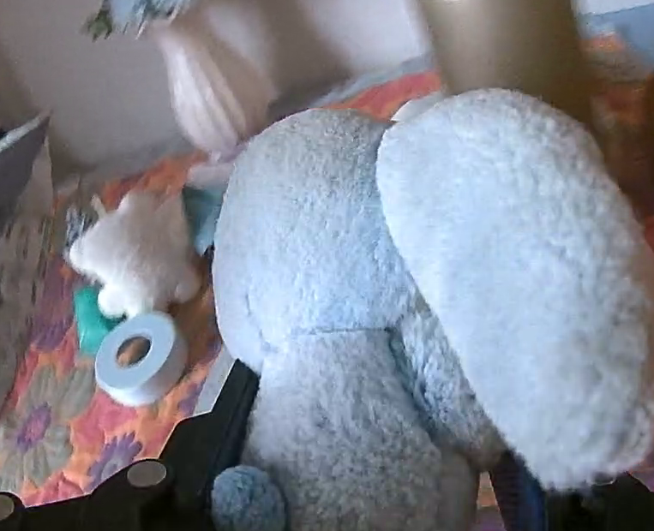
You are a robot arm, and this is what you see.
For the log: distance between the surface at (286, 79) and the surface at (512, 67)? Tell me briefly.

About 456 millimeters.

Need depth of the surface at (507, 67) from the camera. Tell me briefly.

Around 183 millimeters.

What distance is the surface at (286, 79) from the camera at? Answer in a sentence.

It's roughly 599 millimeters from the lens.

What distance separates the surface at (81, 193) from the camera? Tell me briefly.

642 millimeters or so.

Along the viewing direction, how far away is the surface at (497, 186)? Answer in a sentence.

It's roughly 73 millimeters from the lens.

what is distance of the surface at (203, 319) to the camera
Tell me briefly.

Maybe 369 millimeters.

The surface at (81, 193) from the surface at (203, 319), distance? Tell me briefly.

About 384 millimeters, straight-line.

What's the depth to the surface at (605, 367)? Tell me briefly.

Roughly 60 millimeters.

